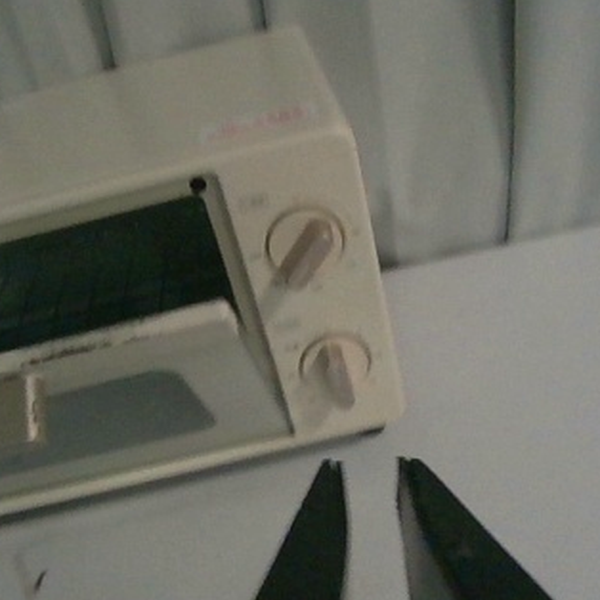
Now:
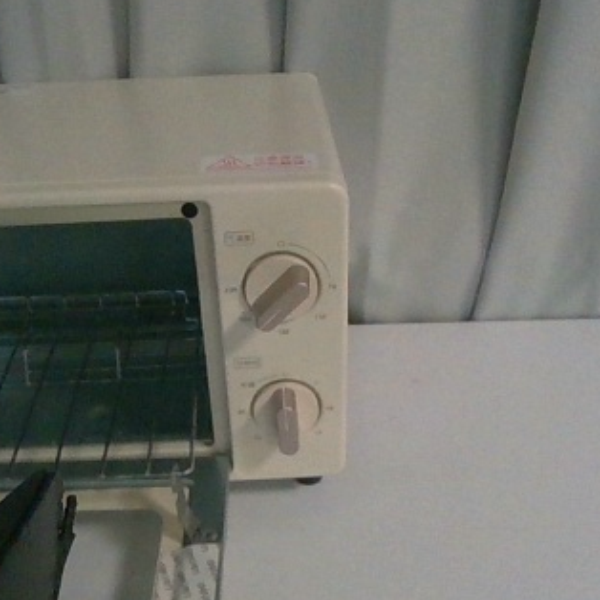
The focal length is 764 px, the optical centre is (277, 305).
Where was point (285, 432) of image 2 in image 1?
[339, 388]
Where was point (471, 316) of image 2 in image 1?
[506, 237]
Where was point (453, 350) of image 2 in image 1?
[494, 276]
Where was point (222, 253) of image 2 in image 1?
[239, 221]
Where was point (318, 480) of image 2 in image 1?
[381, 430]
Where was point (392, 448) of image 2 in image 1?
[450, 384]
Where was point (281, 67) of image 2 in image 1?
[264, 25]
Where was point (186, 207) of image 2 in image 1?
[194, 183]
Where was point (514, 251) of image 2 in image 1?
[538, 163]
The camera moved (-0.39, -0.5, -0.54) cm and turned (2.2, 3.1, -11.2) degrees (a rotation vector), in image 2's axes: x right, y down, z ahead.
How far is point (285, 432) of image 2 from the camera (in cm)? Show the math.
In image 1: (339, 388)
Lens distortion: small
Without the rotation = (339, 388) rotated by (-2.2, -3.1, 11.2) degrees = (278, 424)
Disparity in y = 424 - 432 = -8 px, too small to triangulate
Estimated depth ≈ 37.1 cm
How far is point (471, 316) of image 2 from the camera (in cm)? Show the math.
In image 1: (506, 237)
Lens distortion: small
Without the rotation = (506, 237) rotated by (-2.2, -3.1, 11.2) degrees = (467, 308)
Disparity in y = 308 - 316 = -8 px, too small to triangulate
Estimated depth ≈ 59.3 cm
